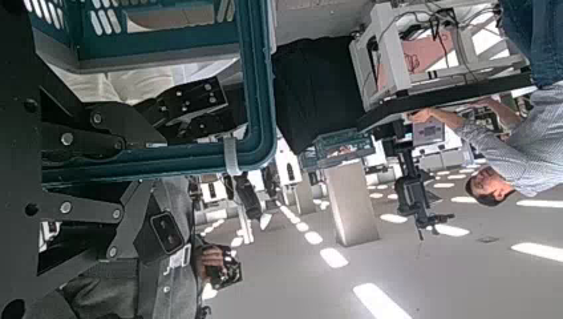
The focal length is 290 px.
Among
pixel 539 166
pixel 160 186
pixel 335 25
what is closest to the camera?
pixel 160 186

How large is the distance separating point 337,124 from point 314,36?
0.73 m

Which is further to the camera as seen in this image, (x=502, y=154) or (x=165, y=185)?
(x=502, y=154)

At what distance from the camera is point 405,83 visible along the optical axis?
1758 mm

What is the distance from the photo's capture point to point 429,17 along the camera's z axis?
1.89m

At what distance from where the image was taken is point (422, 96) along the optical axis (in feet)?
5.65

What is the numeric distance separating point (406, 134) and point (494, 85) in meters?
0.59

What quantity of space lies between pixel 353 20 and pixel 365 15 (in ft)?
0.30

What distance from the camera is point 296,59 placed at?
2333mm

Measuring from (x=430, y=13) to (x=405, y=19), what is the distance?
6.01 inches

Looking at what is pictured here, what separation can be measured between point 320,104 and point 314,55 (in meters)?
0.40

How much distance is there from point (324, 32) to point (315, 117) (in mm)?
669

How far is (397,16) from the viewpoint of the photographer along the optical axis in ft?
5.85

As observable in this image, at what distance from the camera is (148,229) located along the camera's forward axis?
308 mm

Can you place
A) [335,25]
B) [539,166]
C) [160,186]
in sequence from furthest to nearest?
1. [335,25]
2. [539,166]
3. [160,186]

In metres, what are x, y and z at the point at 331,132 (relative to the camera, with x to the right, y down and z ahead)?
(0.396, -0.254, 2.384)

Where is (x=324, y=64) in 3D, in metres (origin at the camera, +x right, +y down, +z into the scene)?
(0.333, -0.794, 2.318)

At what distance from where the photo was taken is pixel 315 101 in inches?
92.83

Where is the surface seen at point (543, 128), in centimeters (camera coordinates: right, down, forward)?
(123.4, -16.5, 135.5)

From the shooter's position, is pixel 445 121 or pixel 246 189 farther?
pixel 246 189

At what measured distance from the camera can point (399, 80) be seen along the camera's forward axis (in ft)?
5.77

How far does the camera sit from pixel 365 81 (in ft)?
7.27

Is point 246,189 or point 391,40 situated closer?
point 391,40
